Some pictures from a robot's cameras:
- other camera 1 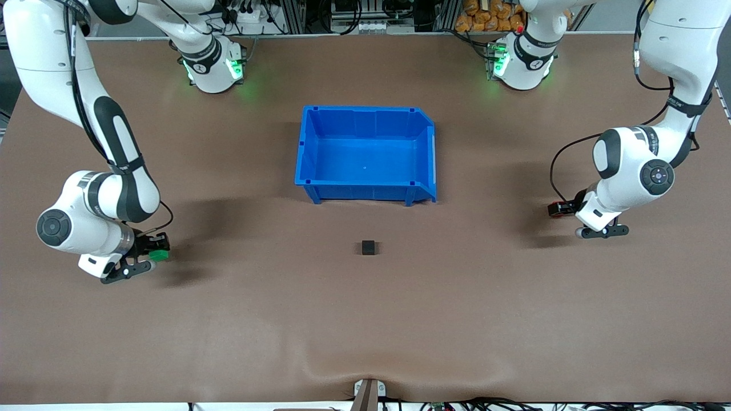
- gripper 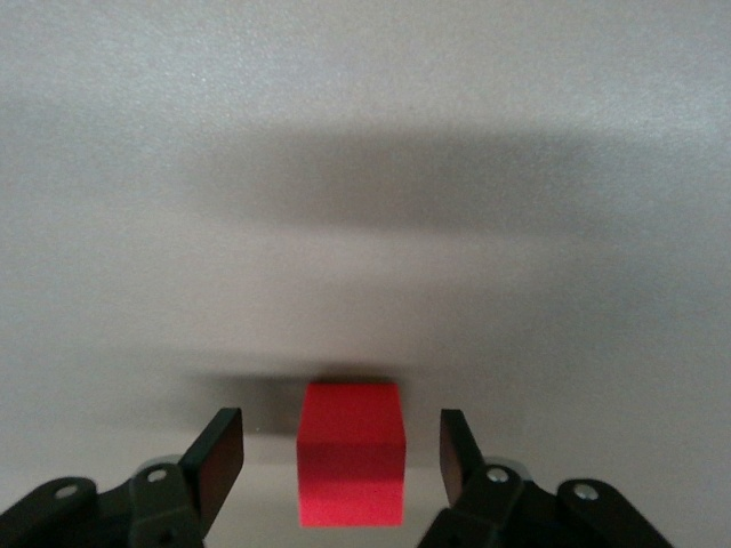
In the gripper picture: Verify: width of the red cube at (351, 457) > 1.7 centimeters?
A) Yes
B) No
A) Yes
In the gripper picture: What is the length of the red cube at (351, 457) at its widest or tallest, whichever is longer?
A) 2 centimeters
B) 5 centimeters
B) 5 centimeters
